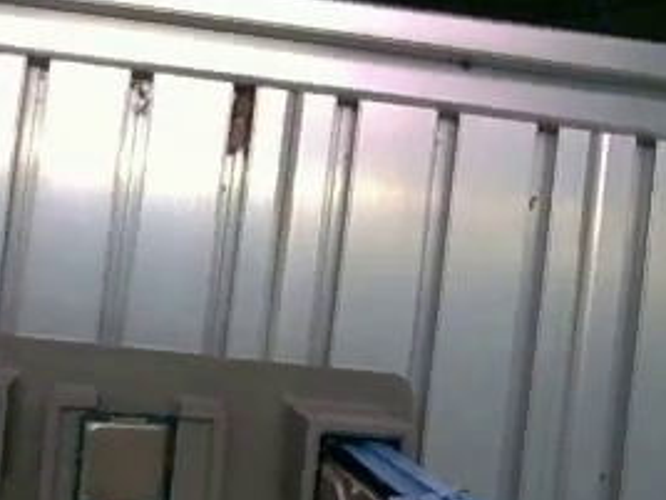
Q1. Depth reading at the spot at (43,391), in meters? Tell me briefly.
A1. 0.351m.

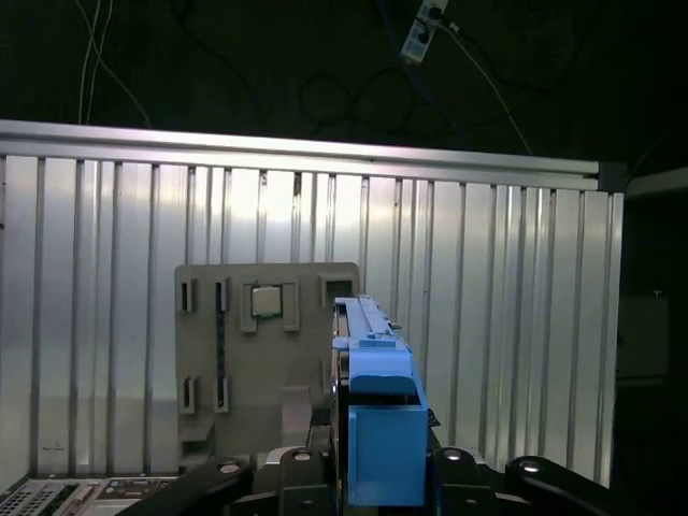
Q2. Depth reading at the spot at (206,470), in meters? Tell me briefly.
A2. 0.104m.

